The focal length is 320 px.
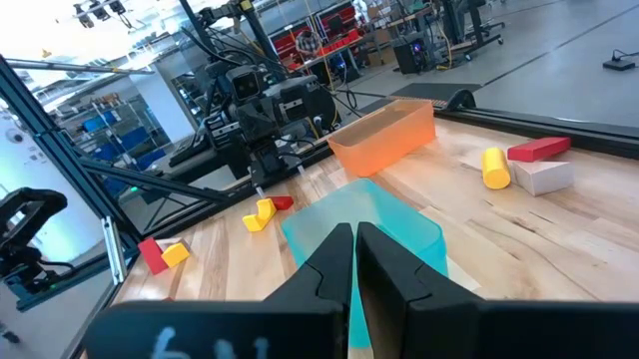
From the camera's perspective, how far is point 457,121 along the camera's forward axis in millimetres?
635

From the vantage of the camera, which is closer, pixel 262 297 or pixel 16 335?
pixel 262 297

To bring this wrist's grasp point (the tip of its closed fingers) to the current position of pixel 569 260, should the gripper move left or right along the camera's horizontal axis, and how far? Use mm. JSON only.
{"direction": "right", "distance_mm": 200}

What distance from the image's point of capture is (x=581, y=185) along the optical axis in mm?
345

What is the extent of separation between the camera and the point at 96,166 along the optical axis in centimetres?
66.6

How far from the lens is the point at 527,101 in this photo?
2.842m

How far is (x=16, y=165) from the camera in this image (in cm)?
308.0

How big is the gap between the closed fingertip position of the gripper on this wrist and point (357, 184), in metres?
0.322

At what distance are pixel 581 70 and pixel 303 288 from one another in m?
3.842

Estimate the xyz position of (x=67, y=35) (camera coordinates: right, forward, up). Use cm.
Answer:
(-303.3, 373.9, 171.4)

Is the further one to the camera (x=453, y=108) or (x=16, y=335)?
(x=16, y=335)

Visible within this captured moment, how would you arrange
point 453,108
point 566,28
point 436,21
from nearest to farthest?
point 453,108 → point 566,28 → point 436,21

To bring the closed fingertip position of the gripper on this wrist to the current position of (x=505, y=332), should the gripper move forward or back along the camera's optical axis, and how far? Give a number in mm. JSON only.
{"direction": "back", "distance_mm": 74}

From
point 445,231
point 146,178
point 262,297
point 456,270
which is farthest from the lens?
point 146,178

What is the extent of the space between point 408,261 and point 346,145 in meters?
0.616

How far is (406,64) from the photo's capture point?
517.3 cm

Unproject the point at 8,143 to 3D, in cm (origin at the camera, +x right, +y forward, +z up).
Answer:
(-301.8, 303.3, 36.2)

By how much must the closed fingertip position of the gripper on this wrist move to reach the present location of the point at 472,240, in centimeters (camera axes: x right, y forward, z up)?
(14.6, 23.2, -4.5)

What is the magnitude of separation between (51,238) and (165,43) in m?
2.677

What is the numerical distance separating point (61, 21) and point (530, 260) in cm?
506.1

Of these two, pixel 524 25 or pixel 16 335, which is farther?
pixel 524 25

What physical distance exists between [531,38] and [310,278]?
18.655 feet

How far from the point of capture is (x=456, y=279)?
1.006ft

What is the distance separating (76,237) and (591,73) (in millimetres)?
5310

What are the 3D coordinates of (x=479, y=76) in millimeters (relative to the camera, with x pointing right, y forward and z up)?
(1917, 3975, 1303)

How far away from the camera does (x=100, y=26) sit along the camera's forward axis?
3867mm

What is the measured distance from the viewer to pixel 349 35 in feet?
16.068
